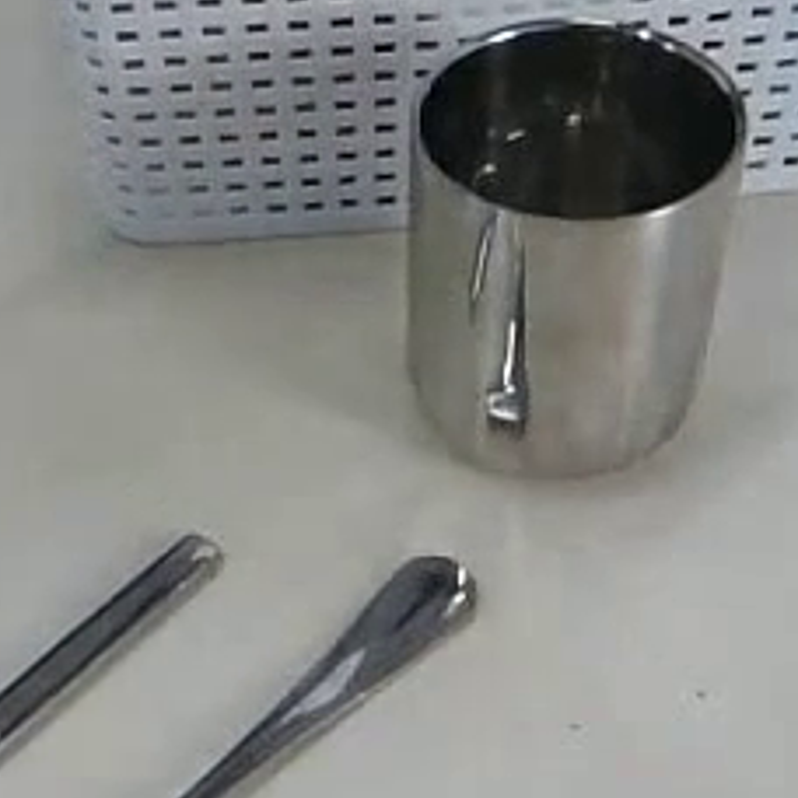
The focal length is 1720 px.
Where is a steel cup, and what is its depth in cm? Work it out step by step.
Pixel: (568, 243)
Edge pixels: (555, 476), (586, 22)
Size in the image = √((586 - 555)² + (476 - 22)²) = 455 px
True size ≈ 9.7 cm
Distance = focal length · true size / size in the image = 1720 · 9.7 / 455 = 36.7 cm
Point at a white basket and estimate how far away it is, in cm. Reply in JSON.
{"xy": [421, 36], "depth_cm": 39.5}
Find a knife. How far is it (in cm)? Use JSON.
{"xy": [5, 719], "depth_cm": 36.2}
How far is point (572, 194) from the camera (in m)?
0.387
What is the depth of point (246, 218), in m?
0.443
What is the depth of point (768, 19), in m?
0.395
